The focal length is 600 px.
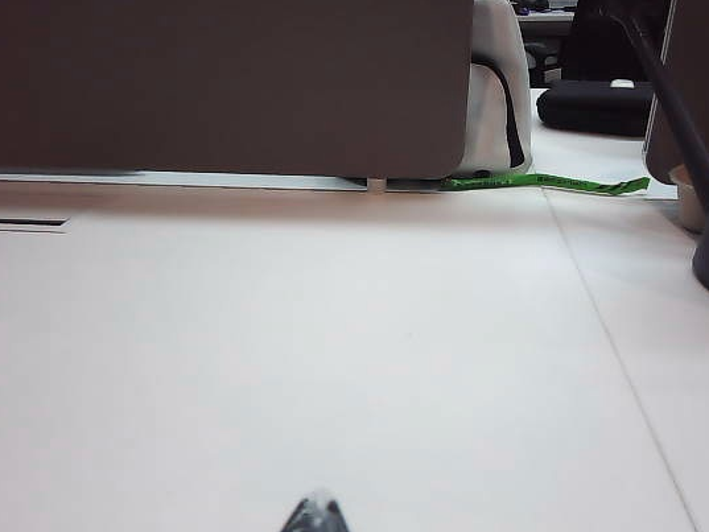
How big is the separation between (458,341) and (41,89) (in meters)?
0.578

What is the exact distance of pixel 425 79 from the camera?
651mm

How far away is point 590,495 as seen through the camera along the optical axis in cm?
30.2

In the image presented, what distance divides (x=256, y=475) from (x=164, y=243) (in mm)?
338

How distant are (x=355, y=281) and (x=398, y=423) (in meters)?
0.184

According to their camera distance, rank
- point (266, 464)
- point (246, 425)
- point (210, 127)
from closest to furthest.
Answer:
point (266, 464) → point (246, 425) → point (210, 127)

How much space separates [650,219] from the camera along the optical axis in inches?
25.20

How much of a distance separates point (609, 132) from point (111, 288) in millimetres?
798

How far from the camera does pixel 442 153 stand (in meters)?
0.689

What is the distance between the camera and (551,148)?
35.37 inches

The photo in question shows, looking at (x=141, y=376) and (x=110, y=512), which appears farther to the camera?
(x=141, y=376)

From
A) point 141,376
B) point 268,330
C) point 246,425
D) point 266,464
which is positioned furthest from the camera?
point 268,330

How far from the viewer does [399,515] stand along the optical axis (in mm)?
294

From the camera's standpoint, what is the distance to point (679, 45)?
61.1 cm

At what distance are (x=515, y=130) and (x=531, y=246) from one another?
22.6 centimetres

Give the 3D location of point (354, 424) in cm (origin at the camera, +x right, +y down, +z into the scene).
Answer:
(0.0, 9.4, 35.4)

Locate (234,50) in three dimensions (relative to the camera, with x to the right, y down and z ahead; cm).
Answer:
(-13.0, -23.4, 66.1)

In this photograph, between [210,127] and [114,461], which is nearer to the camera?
[114,461]

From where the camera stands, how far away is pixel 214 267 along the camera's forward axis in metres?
0.551

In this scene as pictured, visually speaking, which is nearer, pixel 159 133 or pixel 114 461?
pixel 114 461

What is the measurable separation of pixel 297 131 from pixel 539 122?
53.6 cm

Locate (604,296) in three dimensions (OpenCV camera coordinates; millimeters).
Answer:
(206, 25, 489)

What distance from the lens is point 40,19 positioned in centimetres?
67.1
